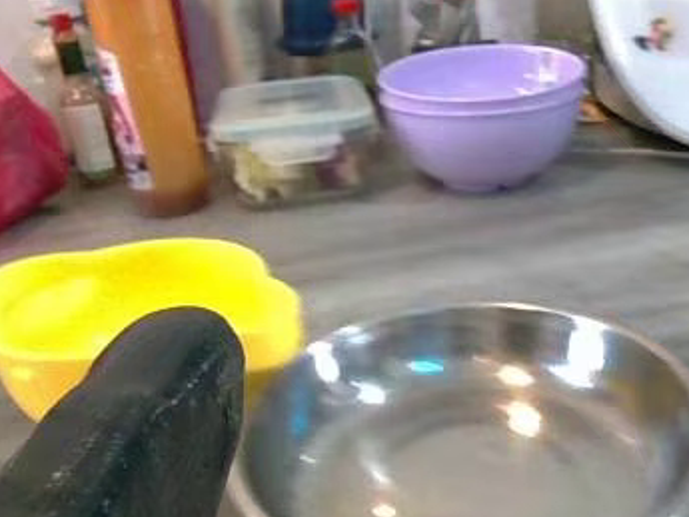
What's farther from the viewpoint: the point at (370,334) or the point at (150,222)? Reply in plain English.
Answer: My answer is the point at (150,222).
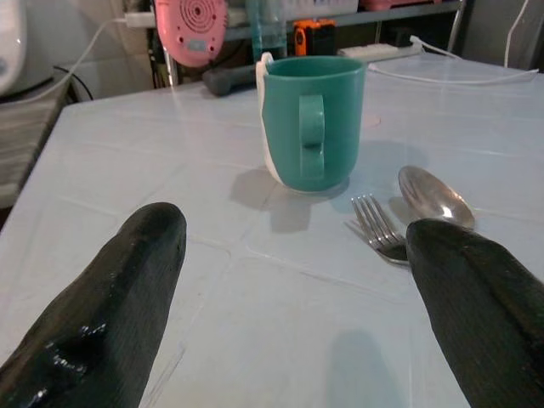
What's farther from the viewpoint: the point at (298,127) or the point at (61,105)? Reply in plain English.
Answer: My answer is the point at (61,105).
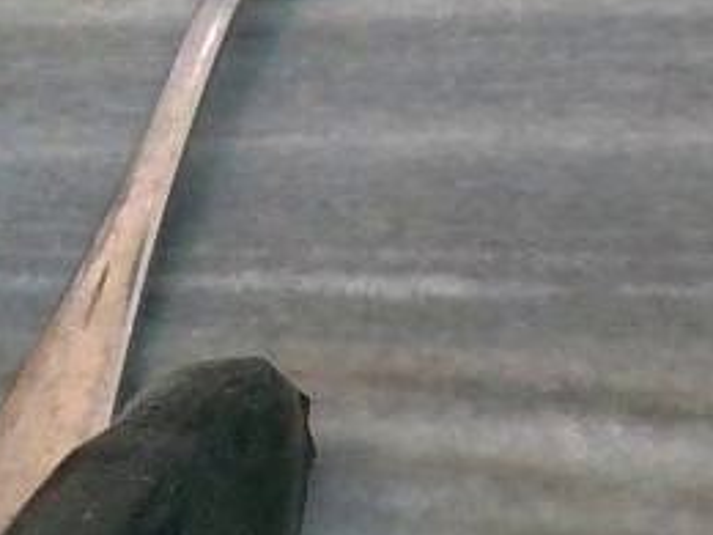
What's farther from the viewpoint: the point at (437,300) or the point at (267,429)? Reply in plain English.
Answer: My answer is the point at (437,300).
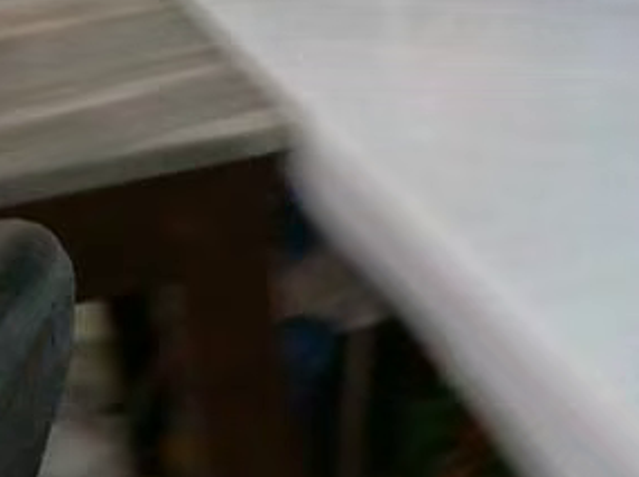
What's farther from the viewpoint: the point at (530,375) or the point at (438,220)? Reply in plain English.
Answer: My answer is the point at (438,220).
